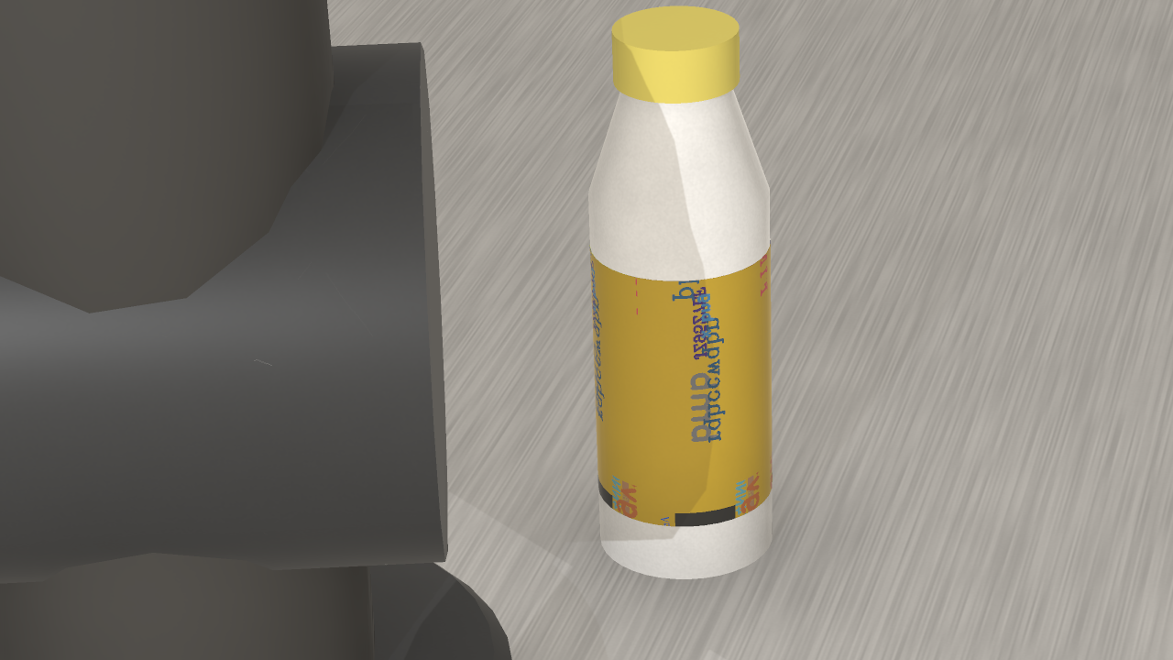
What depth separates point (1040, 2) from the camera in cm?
114.4

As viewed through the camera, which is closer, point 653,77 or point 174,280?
point 174,280

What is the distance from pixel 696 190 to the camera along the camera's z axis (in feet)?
2.442

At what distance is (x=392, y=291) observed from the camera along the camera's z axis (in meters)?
0.602

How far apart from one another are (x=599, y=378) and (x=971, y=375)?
0.146m

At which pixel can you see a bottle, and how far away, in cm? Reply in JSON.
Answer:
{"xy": [681, 304], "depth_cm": 75.4}

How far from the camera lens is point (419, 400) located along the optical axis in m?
0.606

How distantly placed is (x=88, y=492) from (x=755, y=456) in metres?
0.217

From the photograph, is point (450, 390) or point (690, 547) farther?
point (450, 390)

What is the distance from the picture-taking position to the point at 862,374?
884 mm

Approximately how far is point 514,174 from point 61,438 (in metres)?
0.426

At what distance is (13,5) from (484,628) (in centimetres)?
20.5

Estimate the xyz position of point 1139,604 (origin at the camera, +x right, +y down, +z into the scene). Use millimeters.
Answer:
(134, 67, 769)

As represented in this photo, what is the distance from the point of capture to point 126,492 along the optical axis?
61.5 centimetres

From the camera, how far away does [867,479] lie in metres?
0.830

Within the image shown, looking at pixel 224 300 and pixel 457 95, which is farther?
pixel 457 95

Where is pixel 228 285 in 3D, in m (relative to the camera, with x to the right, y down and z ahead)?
(-0.068, -0.008, 0.602)

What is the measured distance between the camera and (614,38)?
743 millimetres
